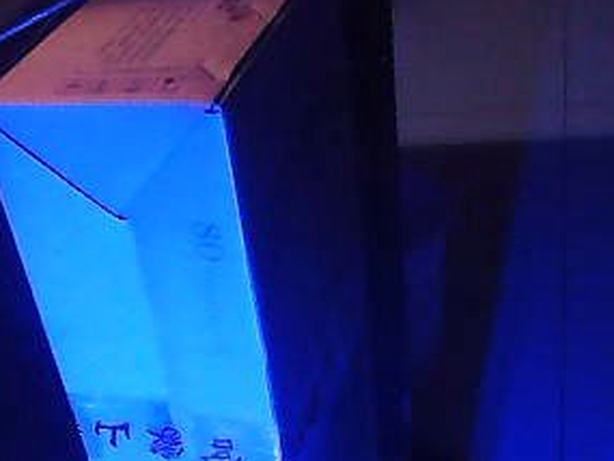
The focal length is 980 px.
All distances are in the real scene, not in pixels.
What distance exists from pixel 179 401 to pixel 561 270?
3.758 ft

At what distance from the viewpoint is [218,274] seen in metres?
0.406

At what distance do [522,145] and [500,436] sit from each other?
746mm

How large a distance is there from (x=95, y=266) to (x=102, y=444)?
114 millimetres

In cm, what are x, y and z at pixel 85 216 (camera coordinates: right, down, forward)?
(-9.3, -0.6, 40.9)

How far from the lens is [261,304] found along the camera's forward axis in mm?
412

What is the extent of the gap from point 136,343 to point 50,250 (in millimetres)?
58

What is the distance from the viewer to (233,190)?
381 mm

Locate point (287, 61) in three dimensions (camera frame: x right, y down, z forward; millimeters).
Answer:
(-9, -73, 438)

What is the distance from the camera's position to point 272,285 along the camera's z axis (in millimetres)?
422

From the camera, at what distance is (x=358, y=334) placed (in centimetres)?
57.8

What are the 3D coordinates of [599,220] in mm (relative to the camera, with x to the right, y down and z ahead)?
(451, -11, 1609)

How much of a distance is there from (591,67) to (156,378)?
1774mm

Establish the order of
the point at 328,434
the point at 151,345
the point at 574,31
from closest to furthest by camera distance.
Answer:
the point at 151,345 → the point at 328,434 → the point at 574,31

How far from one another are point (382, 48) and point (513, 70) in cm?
134.2

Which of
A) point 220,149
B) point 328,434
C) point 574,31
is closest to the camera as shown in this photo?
point 220,149

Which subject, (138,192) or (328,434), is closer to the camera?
(138,192)

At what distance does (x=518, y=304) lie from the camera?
145.4cm

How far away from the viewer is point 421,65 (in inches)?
86.38

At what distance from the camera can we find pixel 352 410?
57.9 centimetres

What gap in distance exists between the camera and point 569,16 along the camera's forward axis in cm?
230.2

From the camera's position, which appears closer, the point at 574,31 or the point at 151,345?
the point at 151,345
